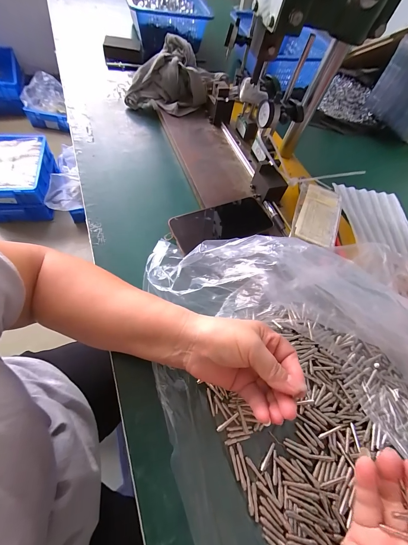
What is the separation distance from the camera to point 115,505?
1.458 ft

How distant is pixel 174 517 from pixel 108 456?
637mm

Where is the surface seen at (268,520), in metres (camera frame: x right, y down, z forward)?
(0.062, 0.239, 0.234)

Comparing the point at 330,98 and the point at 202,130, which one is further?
the point at 330,98

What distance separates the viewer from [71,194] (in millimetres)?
1211

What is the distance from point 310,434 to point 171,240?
30.9 centimetres

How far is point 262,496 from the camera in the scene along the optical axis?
243mm

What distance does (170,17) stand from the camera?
623 millimetres

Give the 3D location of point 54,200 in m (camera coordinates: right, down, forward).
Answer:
(-0.736, -0.355, 1.199)

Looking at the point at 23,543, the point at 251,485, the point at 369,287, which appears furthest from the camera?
the point at 369,287

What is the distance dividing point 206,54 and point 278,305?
0.77m

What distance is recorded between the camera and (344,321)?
344 millimetres

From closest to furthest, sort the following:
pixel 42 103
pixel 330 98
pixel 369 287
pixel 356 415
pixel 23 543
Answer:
pixel 23 543, pixel 356 415, pixel 369 287, pixel 330 98, pixel 42 103

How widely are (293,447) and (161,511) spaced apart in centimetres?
14.8

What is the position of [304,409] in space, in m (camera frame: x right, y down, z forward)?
(0.119, 0.163, 0.288)

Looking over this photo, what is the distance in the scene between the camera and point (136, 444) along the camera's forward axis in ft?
0.81

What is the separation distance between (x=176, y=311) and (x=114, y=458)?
28.77 inches

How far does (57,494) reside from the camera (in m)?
0.30

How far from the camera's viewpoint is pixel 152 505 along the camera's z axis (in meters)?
0.23

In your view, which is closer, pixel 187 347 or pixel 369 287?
pixel 187 347

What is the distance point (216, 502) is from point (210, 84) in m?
0.74

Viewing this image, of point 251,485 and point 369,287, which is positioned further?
point 369,287

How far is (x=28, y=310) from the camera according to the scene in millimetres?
288
